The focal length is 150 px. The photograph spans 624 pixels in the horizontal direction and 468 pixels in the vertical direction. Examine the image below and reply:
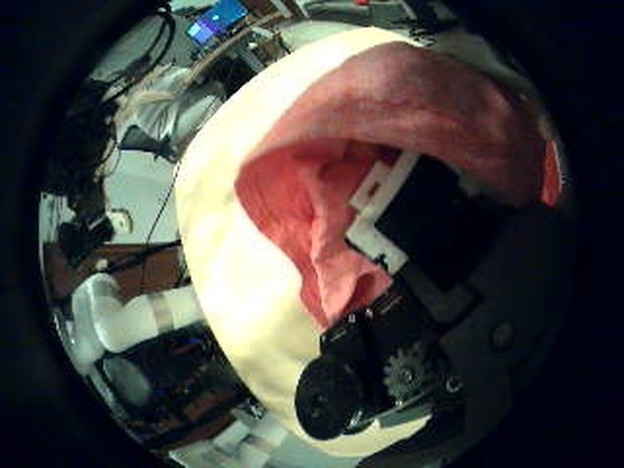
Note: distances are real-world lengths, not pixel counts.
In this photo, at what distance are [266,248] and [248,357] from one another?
0.23m

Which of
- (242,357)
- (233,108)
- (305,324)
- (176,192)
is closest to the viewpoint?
(305,324)

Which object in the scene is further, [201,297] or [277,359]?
[201,297]

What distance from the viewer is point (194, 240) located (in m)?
0.28

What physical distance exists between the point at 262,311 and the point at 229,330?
11.7 cm

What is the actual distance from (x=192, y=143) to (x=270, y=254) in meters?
0.45

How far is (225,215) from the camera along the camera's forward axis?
238 mm

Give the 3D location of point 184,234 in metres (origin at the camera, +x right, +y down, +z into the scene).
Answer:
(-0.308, 0.012, 0.302)

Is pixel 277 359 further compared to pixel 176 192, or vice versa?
pixel 176 192

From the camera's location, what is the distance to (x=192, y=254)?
283 mm

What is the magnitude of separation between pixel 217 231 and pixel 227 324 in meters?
0.18

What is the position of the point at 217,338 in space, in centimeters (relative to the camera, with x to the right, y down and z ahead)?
(-20.1, 24.4, 24.9)

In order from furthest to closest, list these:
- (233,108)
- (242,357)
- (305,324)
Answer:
(233,108)
(242,357)
(305,324)

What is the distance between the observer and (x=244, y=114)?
243 millimetres

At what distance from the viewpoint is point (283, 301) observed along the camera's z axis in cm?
18.8

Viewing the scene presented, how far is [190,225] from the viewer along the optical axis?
0.952 feet

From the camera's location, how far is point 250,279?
0.690 feet

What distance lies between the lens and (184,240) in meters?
0.30

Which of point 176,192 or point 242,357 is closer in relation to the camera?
point 242,357

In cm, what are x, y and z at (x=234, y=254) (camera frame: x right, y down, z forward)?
(-11.7, 4.0, 22.4)

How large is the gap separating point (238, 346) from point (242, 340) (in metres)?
0.03

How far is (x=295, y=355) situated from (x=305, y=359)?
0.053ft

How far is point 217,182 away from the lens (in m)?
0.25
